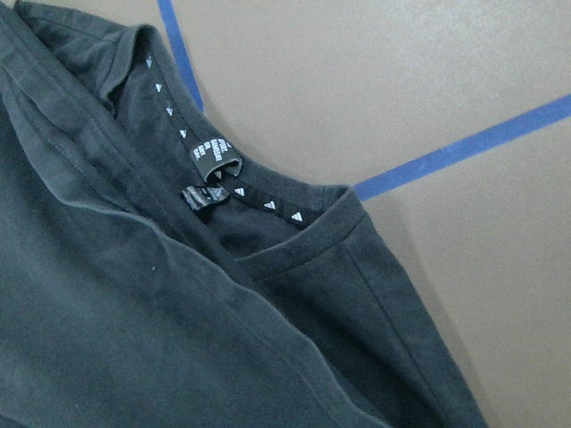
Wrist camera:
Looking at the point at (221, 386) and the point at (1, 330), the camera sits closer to the point at (221, 386).
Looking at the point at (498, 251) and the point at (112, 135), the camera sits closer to the point at (498, 251).
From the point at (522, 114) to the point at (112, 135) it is 9.2 inches.
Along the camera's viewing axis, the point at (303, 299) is 8.4 inches out.
